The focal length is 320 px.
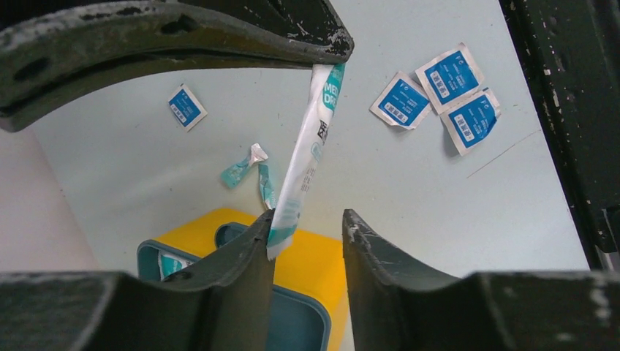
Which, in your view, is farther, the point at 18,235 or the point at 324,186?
the point at 18,235

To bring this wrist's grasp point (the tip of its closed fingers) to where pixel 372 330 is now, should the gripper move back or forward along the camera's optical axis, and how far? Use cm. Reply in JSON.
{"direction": "back", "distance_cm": 7.3}

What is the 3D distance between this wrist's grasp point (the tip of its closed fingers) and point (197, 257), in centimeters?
19.5

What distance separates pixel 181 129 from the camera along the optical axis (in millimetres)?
433

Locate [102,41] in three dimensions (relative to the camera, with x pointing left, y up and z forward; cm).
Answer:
(4.8, 3.1, 7.1)

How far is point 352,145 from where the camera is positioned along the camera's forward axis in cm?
35.2

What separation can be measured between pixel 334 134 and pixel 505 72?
174mm

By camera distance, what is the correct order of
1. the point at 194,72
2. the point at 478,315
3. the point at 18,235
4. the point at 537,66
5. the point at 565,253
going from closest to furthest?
the point at 478,315
the point at 537,66
the point at 565,253
the point at 194,72
the point at 18,235

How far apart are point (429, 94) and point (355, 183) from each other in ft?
0.40

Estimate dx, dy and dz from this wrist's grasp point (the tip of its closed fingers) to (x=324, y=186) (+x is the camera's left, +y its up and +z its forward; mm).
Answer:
(-16, 7, 226)

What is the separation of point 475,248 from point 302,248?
0.602ft

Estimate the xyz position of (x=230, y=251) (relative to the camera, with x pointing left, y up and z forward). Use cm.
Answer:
(2.4, -2.2, 9.3)

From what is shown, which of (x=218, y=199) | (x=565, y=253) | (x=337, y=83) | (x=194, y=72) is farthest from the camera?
(x=218, y=199)

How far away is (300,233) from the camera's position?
385 mm

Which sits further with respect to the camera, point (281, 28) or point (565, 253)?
point (565, 253)

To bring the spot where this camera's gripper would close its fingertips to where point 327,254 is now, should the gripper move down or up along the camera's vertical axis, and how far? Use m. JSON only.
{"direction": "down", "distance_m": 0.066}

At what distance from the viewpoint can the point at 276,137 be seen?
383 millimetres

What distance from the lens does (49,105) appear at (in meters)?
0.09

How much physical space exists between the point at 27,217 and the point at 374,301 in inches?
25.77

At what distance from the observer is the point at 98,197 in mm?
532

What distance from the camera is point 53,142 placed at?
542mm

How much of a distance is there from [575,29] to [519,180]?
134mm

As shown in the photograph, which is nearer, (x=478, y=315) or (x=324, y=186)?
(x=478, y=315)

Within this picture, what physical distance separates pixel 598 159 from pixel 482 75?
12.2cm

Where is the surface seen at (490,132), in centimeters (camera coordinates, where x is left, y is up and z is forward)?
(-17.0, 4.1, 30.0)

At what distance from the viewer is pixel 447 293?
0.134 ft

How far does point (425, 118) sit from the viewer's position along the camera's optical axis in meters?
0.32
